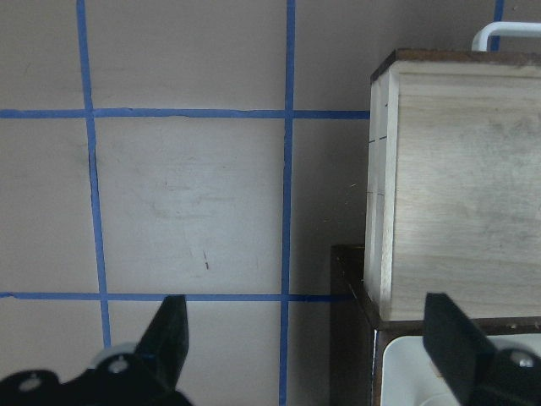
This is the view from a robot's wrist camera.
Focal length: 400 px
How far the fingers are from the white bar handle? 12.4 inches
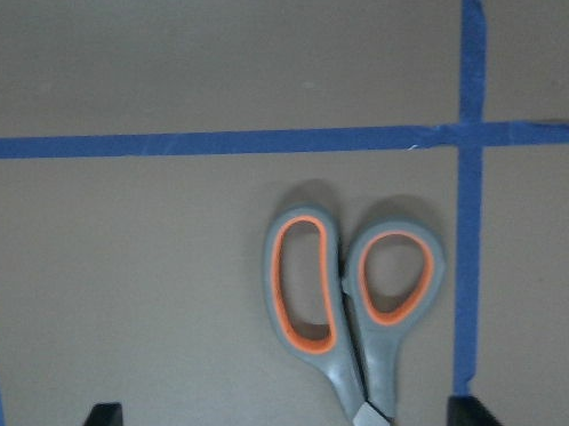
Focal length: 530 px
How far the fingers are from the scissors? 3.8 inches
